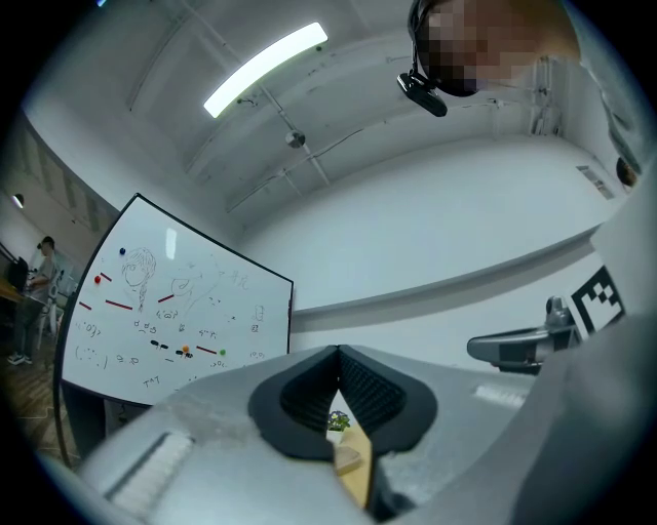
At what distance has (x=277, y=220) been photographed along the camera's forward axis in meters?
2.009

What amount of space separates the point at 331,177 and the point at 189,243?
168.9 centimetres

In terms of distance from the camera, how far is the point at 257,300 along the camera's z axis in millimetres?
898

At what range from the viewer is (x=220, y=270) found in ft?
2.462

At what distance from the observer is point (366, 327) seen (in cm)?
100.6

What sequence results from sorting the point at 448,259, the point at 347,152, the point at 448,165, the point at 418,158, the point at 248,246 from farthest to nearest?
the point at 248,246 > the point at 347,152 > the point at 418,158 > the point at 448,165 > the point at 448,259

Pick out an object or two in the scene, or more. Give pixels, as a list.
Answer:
- potted plant [337, 420]
- table [357, 483]

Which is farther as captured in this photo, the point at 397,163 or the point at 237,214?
the point at 237,214

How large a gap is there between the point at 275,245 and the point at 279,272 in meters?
0.428

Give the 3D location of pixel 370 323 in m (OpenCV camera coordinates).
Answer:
(0.259, 0.398, 1.009)

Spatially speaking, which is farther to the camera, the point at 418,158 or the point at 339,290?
the point at 418,158

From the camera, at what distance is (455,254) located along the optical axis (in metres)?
0.795

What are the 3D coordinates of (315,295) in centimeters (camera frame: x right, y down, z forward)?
(-12.5, 22.6, 113.9)

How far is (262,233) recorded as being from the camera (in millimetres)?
2075

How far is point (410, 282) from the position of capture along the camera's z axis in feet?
2.828

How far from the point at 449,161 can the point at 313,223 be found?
60.31 inches

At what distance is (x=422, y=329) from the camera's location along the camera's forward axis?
831mm

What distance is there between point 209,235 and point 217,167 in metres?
1.005
